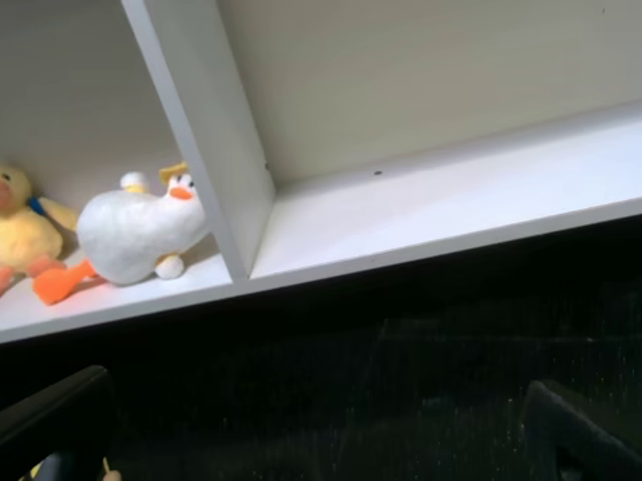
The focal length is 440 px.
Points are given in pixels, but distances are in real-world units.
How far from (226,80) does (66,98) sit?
0.16m

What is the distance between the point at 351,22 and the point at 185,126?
21.9cm

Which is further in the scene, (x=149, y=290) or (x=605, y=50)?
(x=605, y=50)

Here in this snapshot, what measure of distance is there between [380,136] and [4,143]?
1.225 ft

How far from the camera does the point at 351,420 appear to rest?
300 millimetres

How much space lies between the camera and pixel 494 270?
39.3cm

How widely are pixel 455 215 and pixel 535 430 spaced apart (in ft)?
0.82

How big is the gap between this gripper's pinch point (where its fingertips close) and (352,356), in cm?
26.0

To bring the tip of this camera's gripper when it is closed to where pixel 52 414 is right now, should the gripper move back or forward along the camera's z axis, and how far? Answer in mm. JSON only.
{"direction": "back", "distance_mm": 25}

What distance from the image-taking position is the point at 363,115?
17.76 inches

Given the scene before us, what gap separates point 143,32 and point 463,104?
1.042ft

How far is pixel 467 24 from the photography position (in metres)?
0.41

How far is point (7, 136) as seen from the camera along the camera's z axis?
42.5cm

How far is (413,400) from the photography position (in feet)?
0.99

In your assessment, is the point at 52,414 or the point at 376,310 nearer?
the point at 52,414

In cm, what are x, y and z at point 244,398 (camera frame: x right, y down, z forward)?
(-6.0, 12.5, 34.3)

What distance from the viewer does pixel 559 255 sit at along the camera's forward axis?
38.6 cm

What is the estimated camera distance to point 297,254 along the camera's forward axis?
1.102 feet

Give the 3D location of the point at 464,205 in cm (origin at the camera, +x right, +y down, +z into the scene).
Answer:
(11.3, -2.8, 34.3)

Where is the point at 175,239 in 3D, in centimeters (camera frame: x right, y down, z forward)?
(-11.3, 0.0, 34.3)

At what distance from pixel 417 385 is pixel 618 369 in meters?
0.13

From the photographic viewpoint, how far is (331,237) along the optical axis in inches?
13.70

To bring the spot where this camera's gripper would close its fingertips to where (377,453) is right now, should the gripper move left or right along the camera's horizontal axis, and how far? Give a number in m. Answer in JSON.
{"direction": "right", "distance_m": 0.035}

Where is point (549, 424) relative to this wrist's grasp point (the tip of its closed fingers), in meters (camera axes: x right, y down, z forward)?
(0.046, 0.006, -0.010)

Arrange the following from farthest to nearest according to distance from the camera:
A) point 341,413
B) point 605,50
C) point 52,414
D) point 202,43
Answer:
point 605,50 → point 202,43 → point 341,413 → point 52,414

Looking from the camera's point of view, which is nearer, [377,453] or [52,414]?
[52,414]

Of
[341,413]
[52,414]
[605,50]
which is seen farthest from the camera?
[605,50]
